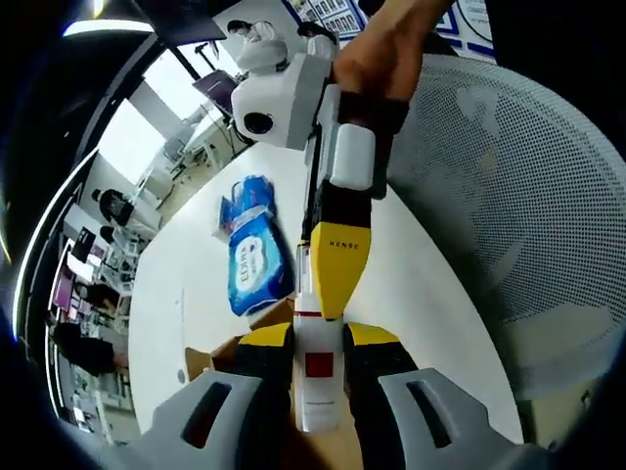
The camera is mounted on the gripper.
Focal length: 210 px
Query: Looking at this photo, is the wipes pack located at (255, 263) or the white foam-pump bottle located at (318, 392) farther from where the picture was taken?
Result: the wipes pack
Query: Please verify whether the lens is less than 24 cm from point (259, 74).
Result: yes
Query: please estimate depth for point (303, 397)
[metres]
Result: approx. 0.089 m
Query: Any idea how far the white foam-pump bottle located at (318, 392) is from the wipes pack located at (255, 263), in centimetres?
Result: approx. 27.2 cm
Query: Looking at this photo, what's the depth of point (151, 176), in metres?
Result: approx. 3.128 m
